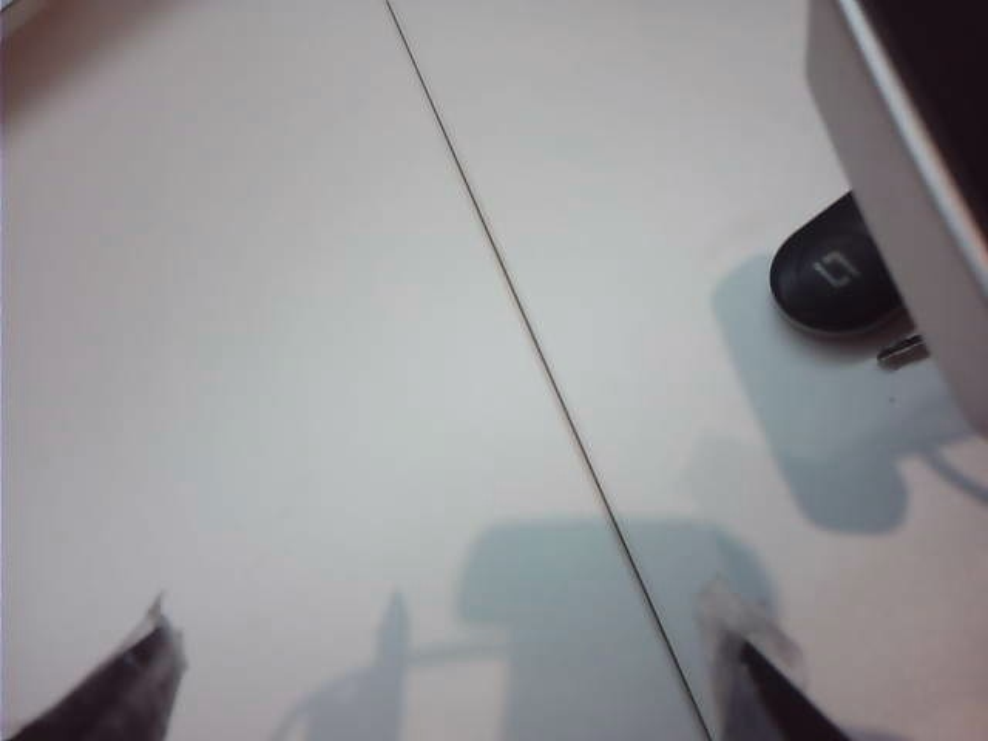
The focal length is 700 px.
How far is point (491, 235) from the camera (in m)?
0.257
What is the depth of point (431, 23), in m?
0.309
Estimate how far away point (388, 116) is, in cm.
29.9
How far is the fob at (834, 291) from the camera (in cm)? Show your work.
Physical span: about 3.3 cm
Opposite edges: (804, 226), (853, 332)
Span in pixels = sqrt((853 - 804)^2 + (332 - 226)^2) = 117 px
Distance = focal length * physical span / span in pixels = 700 * 3.3 / 117 = 19.7 cm
